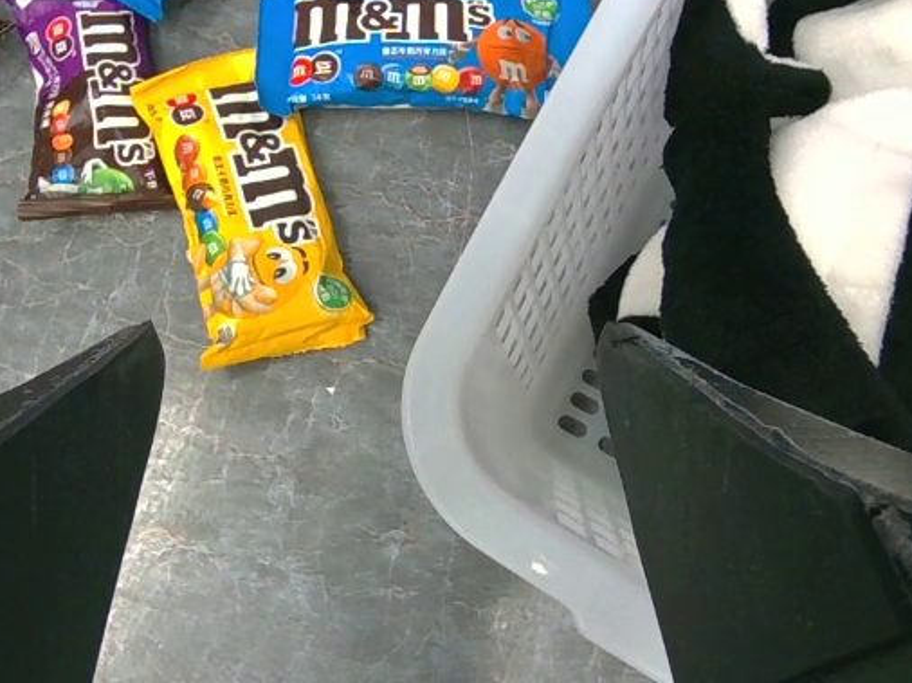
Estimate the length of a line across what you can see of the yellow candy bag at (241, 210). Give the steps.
True span: about 5.3 cm
Opposite edges: (184, 225), (320, 190)
Apparent span = sqrt((320 - 184)^2 + (225 - 190)^2) = 140 px
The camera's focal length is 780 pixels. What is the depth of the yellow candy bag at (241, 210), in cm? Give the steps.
Depth = focal length * true span / apparent span = 780 * 5.3 / 140 = 29.5 cm
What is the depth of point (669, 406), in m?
0.113
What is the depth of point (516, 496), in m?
0.183
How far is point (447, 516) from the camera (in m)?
0.179
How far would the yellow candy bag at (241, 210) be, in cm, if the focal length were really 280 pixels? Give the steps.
Depth = focal length * true span / apparent span = 280 * 5.3 / 140 = 10.6 cm
